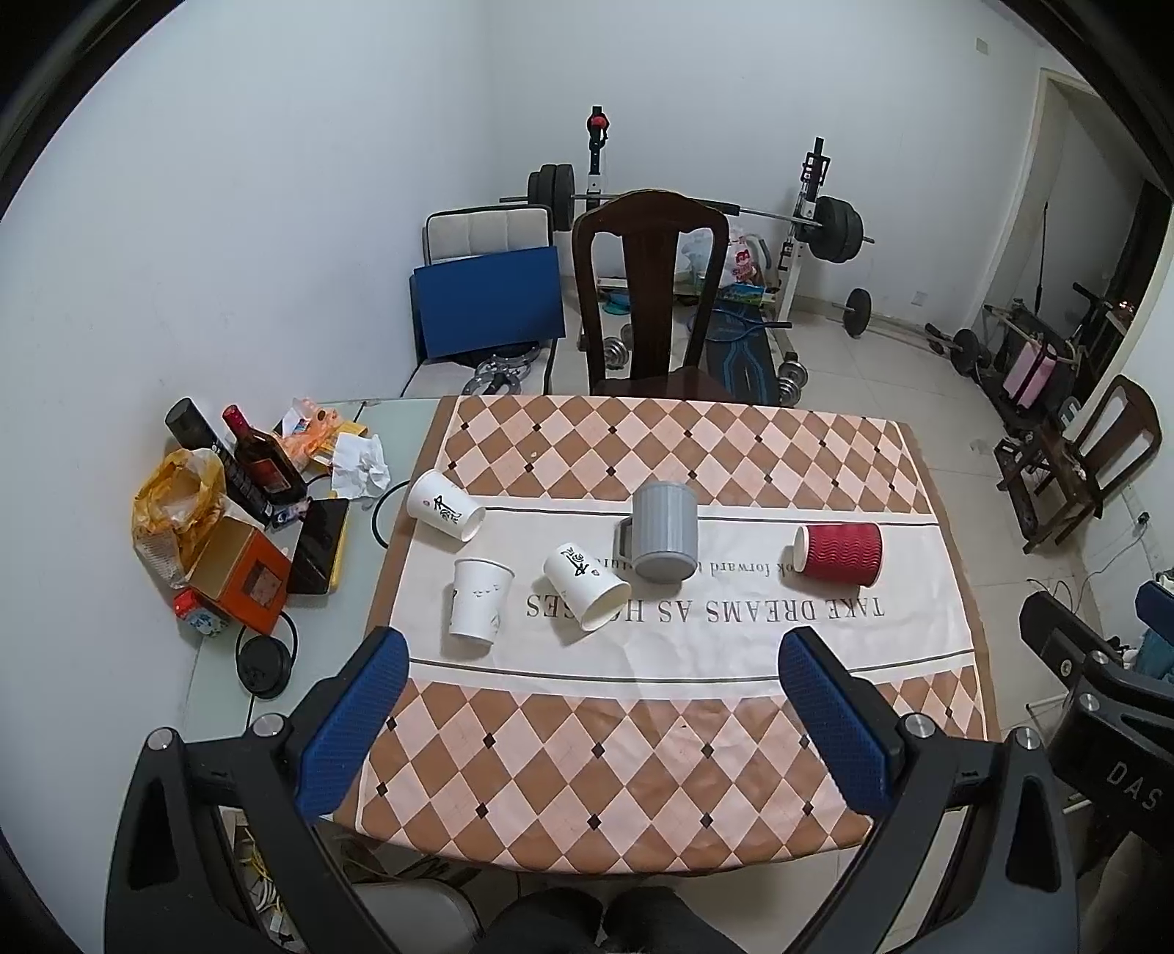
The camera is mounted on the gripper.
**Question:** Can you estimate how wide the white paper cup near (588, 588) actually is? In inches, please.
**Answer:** The white paper cup near (588, 588): about 2.0 in.

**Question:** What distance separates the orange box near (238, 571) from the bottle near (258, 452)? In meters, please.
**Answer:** Just about 0.178 m.

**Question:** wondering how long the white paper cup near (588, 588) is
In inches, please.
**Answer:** My estimate is 3.7 in.

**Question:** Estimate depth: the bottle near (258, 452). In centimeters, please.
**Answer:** Its depth is about 47.9 cm.

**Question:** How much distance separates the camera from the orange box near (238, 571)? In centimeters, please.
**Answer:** Roughly 38.3 cm.

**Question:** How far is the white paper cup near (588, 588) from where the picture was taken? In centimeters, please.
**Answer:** Looks like 43.2 cm.

